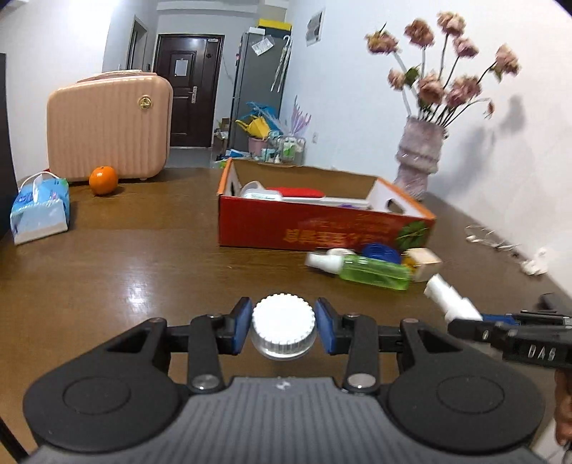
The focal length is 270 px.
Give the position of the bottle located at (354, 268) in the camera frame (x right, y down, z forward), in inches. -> (3.3, 1.4, 12.4)
